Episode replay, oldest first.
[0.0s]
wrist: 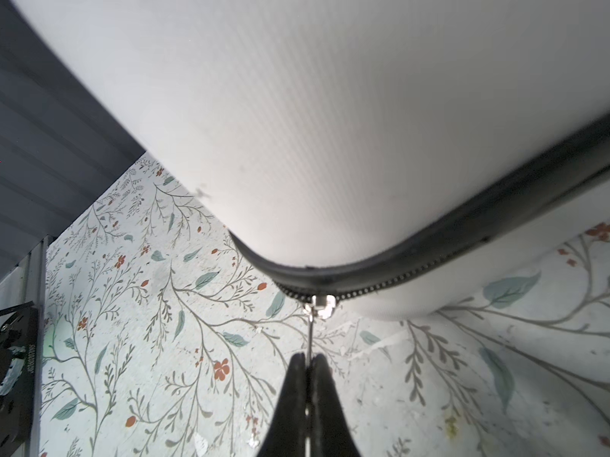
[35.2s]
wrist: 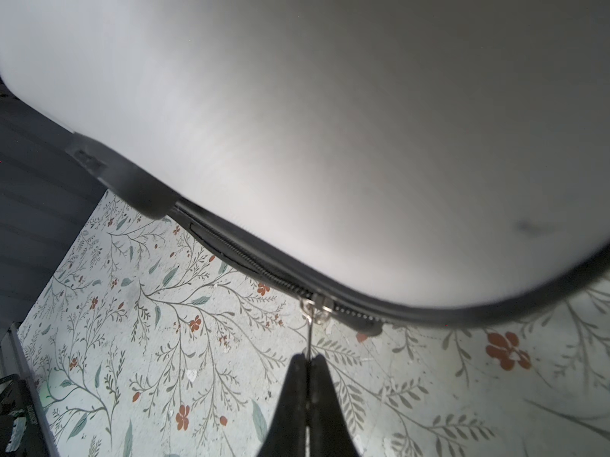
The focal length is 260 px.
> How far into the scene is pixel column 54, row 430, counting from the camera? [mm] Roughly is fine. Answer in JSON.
{"value_mm": 319}
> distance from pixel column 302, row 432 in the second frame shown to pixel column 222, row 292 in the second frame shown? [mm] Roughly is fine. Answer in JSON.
{"value_mm": 221}
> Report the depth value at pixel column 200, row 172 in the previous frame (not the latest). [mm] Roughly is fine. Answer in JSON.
{"value_mm": 61}
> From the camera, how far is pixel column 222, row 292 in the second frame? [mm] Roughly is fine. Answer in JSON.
{"value_mm": 266}
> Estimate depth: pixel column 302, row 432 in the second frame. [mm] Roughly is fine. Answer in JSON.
{"value_mm": 62}
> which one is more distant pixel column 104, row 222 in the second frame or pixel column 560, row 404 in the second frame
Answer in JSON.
{"value": "pixel column 104, row 222 in the second frame"}
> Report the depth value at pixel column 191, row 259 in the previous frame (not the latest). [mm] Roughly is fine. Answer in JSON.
{"value_mm": 291}
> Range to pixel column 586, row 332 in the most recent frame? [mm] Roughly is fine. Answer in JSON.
{"value_mm": 125}
